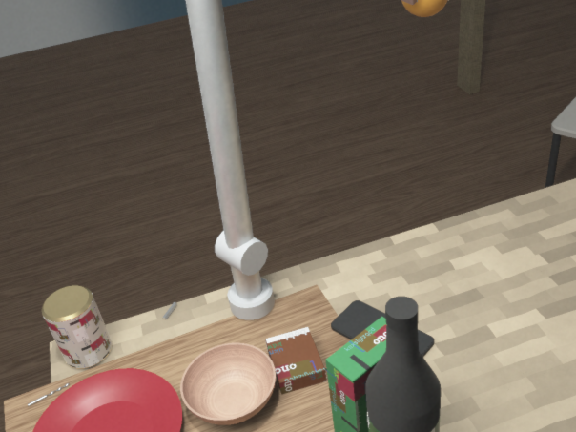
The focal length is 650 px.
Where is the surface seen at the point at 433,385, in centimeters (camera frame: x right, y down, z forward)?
(14.4, 16.8, 63.8)

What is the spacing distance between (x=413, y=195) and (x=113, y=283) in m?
1.32

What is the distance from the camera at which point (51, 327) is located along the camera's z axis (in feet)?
3.06

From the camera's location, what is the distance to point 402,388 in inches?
24.50

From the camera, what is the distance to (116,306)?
8.158 feet

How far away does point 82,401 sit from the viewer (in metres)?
0.92

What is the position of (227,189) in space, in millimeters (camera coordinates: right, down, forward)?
(-83, -37, 892)

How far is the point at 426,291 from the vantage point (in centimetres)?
102.7

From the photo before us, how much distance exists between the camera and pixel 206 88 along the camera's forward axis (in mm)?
811

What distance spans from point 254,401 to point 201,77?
440 mm

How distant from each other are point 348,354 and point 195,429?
11.16 inches

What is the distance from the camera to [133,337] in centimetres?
102.2

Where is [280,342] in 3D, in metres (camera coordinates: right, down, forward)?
(-0.010, 0.185, 0.941)

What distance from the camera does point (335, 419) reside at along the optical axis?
0.77 metres

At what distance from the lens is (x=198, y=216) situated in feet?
9.52
